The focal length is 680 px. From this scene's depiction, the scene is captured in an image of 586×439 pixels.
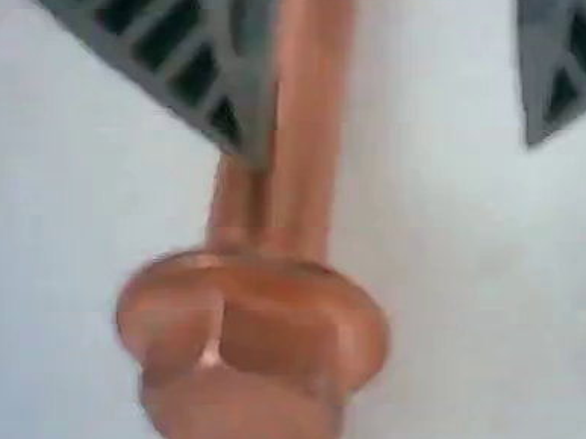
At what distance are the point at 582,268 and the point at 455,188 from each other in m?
0.04

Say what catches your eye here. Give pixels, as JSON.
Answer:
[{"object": "bolt", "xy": [258, 344]}]

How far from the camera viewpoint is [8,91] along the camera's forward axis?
0.13 meters

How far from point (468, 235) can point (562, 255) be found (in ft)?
0.07

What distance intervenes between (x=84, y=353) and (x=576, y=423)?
11.9cm

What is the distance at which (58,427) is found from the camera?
0.16 m

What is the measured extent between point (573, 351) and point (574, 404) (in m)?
0.02

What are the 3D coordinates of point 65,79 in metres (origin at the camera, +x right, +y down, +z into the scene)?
(-0.043, -0.026, 0.131)

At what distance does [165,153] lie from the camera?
13.7cm

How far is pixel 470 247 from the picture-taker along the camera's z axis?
0.14m

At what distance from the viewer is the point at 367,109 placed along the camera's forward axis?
13.3 cm

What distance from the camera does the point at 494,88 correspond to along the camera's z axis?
132mm

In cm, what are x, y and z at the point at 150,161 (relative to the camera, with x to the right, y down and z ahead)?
(-2.8, -1.2, 13.7)

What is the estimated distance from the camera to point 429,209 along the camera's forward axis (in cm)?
14.1

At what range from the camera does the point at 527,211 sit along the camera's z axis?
14.2 centimetres
